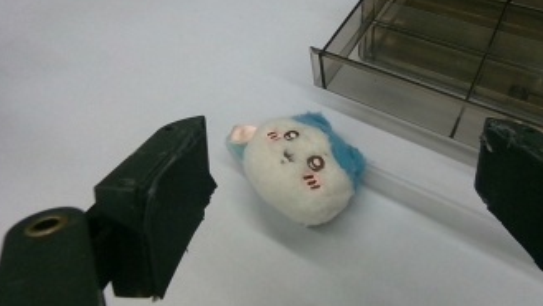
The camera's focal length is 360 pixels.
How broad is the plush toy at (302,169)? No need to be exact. About 6 centimetres.
